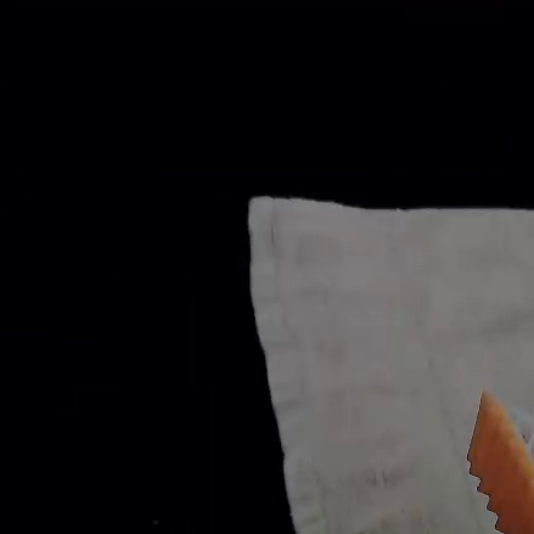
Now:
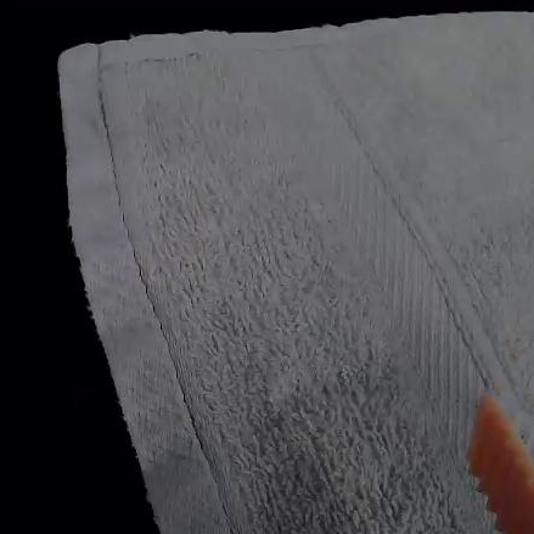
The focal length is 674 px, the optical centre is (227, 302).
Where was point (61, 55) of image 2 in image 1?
[251, 200]
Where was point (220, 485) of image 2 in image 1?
[312, 421]
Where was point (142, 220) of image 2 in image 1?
[290, 298]
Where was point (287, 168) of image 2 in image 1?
[363, 287]
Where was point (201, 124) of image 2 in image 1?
[323, 256]
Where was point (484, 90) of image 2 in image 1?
[480, 259]
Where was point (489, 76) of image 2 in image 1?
[486, 251]
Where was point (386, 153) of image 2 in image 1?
[415, 287]
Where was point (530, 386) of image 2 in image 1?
[469, 410]
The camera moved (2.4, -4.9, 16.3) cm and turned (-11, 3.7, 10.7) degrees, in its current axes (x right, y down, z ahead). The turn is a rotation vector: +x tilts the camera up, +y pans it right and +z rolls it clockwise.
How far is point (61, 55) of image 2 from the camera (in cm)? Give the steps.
Same point in image 1: (251, 200)
Lens distortion: too large to triangulate
Depth by eye ≈ 19.1 cm
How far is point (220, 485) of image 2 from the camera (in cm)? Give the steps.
Same point in image 1: (312, 421)
Lens distortion: too large to triangulate
Depth by eye ≈ 13.7 cm
